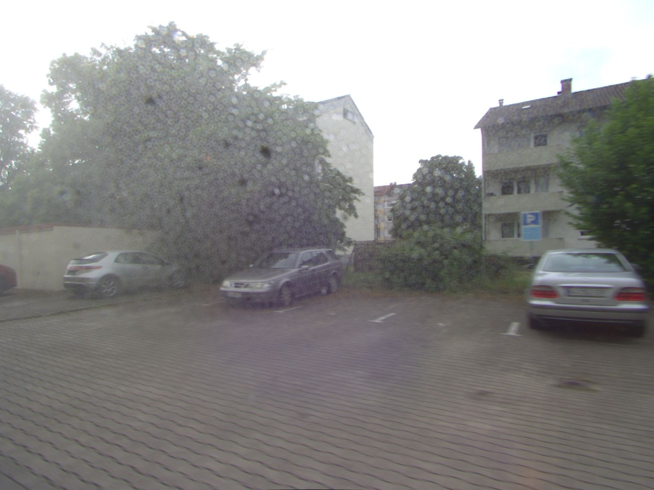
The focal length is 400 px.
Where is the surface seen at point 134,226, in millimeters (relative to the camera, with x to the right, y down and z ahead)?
(-8097, -749, 16550)

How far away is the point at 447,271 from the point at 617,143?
5.16 metres

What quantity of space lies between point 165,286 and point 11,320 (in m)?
6.64

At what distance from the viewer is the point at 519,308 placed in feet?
30.9

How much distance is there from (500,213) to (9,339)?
26.4m

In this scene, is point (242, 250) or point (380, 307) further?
point (242, 250)

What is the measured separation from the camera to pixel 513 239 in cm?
2780

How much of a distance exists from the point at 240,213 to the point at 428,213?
3939 cm

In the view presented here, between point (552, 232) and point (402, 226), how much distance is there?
26.5 m

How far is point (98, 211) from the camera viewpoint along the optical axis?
69.0 feet

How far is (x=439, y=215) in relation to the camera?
2102 inches

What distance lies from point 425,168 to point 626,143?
42.6 m

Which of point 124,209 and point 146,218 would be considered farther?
point 124,209

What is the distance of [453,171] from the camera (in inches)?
2219

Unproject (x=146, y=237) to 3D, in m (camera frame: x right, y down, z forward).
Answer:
(-7.82, -0.29, 17.03)

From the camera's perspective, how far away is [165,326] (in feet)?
26.0

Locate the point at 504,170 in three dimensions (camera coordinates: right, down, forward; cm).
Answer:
(1181, -475, 2739)

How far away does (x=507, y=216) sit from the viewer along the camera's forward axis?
2786cm

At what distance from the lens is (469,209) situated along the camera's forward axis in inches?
1982

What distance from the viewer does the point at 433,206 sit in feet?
169

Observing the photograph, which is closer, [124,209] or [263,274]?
[263,274]

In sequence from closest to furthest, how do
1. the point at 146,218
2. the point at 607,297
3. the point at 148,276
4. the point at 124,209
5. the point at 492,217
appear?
the point at 607,297
the point at 148,276
the point at 146,218
the point at 124,209
the point at 492,217

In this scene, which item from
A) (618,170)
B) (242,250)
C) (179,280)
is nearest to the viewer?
(618,170)
